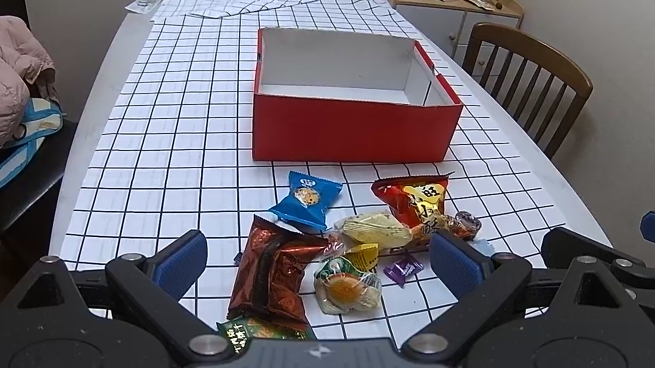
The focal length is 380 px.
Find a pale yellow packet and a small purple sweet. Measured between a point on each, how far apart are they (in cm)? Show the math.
Pale yellow packet: pixel (376, 229), depth ≈ 37.7 cm
Small purple sweet: pixel (402, 269), depth ≈ 39.0 cm
Offset in the image plane ≈ 6.0 cm
Depth offset = 39.0 − 37.7 = 1.3 cm
Straight-line distance = √(offset in the image plane² + depth offset²) = √(6.0² + 1.3²) = 6.1 cm
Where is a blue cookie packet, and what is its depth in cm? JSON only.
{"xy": [306, 199], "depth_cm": 42.1}
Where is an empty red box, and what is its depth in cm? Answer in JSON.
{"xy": [353, 127], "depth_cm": 48.2}
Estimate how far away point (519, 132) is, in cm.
64.9
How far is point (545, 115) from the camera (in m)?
1.074
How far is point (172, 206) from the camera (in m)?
0.429
